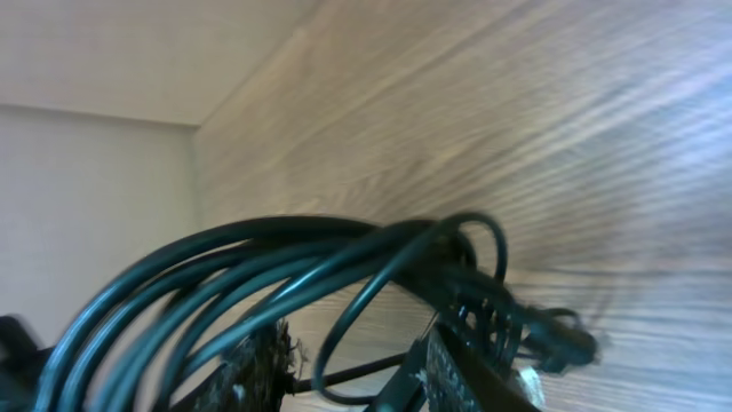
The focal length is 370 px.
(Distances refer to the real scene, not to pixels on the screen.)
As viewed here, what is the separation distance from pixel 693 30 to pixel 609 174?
3.80 inches

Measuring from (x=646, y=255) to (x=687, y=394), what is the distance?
8.9 cm

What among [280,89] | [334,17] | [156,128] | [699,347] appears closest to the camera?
[699,347]

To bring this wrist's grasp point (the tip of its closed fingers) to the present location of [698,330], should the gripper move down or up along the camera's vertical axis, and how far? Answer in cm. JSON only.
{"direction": "down", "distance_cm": 4.4}

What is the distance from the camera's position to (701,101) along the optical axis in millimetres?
224

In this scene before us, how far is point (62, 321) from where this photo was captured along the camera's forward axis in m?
0.696

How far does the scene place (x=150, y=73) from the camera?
61.2 cm

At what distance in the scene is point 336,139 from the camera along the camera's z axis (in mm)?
486

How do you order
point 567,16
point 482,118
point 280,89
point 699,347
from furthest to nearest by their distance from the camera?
point 280,89 → point 482,118 → point 567,16 → point 699,347

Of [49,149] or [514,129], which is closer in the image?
[514,129]

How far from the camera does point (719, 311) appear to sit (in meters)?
0.222

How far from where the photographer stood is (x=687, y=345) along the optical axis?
0.234 metres

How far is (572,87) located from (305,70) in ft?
1.193

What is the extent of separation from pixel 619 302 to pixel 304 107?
43.7 centimetres

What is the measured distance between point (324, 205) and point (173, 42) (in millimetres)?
329

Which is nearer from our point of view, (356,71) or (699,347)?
(699,347)

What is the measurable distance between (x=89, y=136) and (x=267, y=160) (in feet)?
1.439

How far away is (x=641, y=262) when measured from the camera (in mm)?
249

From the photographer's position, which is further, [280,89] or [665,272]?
[280,89]

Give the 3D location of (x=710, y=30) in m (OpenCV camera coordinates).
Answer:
(0.208, -0.103, 0.220)

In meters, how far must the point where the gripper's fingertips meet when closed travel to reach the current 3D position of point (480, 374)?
0.036

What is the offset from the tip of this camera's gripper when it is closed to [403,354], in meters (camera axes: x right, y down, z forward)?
(0.046, 0.133, 0.319)

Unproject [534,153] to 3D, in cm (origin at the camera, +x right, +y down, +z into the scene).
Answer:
(13.9, -4.0, 29.9)

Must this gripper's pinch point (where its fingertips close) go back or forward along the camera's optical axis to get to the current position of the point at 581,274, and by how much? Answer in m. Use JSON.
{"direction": "forward", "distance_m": 0.182}

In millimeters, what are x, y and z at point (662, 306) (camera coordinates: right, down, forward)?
(198, 67, 242)

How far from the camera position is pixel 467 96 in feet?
1.120

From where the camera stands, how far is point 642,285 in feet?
0.820
